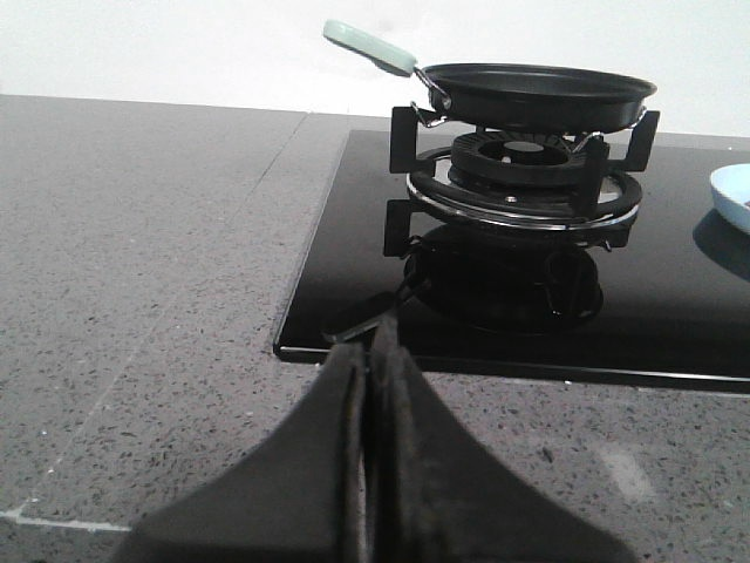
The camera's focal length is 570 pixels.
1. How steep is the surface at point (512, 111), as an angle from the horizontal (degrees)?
approximately 73°
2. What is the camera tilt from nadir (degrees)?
approximately 62°
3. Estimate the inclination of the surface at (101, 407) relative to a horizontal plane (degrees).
approximately 0°
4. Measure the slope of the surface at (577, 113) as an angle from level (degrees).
approximately 78°
